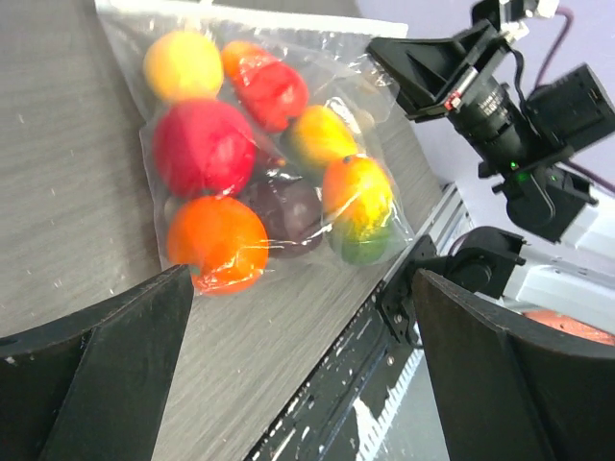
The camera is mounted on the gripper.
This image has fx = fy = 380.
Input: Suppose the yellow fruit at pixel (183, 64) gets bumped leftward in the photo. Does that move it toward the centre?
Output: no
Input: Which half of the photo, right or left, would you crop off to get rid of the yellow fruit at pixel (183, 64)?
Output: left
